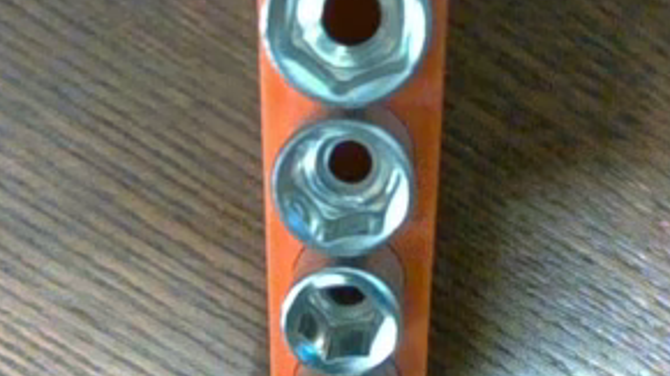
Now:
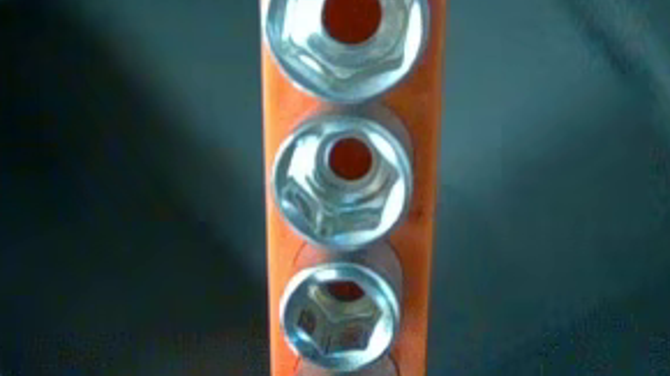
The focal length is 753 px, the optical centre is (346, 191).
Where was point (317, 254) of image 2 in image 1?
moved
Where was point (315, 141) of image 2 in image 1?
moved
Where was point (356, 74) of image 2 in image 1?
moved
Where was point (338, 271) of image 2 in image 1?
moved
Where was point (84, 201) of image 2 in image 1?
out of view
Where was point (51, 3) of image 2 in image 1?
out of view
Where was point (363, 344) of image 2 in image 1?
moved
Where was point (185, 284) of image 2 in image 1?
out of view
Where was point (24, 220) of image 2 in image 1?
out of view
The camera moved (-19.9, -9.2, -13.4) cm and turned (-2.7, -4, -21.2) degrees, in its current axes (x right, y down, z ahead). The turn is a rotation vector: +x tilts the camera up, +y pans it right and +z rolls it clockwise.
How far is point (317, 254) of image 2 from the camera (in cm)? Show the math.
Same point in image 1: it moved, so can't triangulate
Estimated depth ~ 7.5 cm
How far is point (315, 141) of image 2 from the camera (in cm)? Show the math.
Same point in image 1: it moved, so can't triangulate
Estimated depth ~ 7.0 cm
